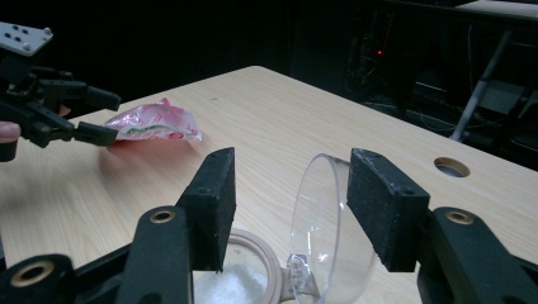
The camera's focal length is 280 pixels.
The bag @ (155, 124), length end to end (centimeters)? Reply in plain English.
The estimate for the length of the bag @ (155, 124) is 12.8 centimeters.
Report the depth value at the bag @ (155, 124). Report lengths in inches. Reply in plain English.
Along the camera's viewing axis, the bag @ (155, 124) is 16.6 inches out.
